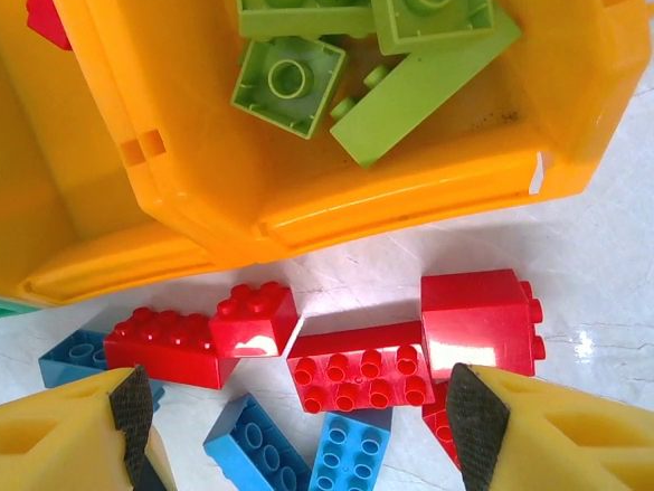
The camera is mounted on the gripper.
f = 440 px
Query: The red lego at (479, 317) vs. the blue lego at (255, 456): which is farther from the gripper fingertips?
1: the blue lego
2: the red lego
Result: 1
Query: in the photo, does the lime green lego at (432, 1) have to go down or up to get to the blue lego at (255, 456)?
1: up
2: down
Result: 2
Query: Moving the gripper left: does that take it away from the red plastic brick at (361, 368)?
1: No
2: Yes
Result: 2
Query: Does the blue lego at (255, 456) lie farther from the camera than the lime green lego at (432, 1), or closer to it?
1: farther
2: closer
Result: 1
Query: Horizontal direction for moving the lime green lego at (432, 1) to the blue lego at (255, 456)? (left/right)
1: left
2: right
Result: 1
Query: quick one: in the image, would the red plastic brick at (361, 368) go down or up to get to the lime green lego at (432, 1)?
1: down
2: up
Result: 2
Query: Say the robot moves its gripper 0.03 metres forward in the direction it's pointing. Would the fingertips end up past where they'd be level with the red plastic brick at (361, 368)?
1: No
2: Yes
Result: 1
